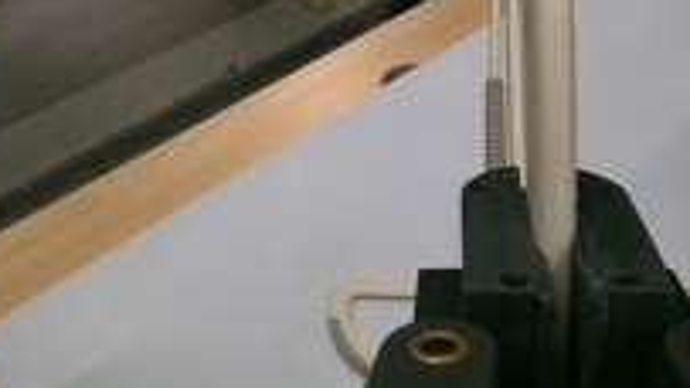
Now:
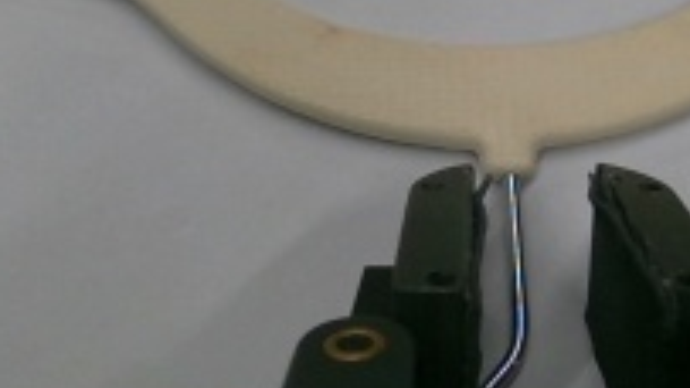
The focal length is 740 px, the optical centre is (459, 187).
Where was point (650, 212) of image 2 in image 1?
on the gripper
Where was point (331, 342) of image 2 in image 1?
on the gripper
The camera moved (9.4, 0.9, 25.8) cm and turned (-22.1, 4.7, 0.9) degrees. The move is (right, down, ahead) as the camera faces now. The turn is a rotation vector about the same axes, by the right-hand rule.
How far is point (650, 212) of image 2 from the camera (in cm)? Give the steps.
In image 1: it moves with the camera, so can't triangulate
Depth by eye ≈ 8.5 cm
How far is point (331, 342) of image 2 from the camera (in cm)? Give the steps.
In image 1: it moves with the camera, so can't triangulate
Depth by eye ≈ 6.8 cm
